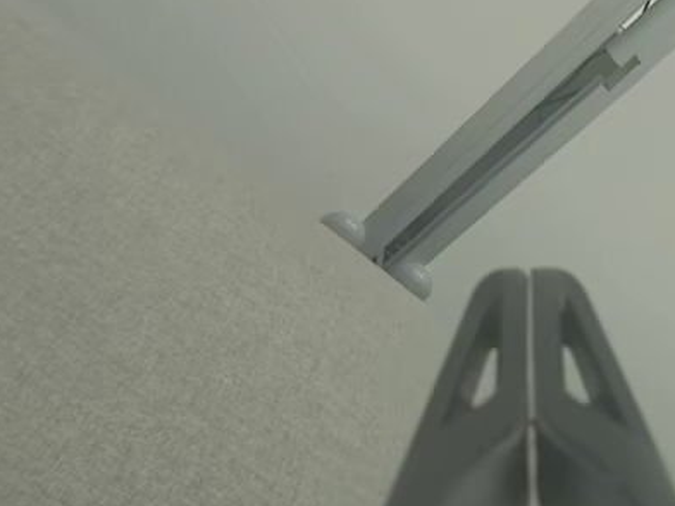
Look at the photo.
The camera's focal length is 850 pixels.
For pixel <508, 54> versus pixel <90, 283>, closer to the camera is pixel <90, 283>.
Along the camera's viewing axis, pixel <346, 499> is 27.9 centimeters out.
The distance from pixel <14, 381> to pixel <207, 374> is 5.8 centimeters.
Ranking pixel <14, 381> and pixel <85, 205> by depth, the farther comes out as pixel <85, 205>.
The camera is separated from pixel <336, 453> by 29.0 centimeters.
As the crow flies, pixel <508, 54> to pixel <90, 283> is 36.5 centimeters.
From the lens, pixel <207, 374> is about 27.5 centimeters away.
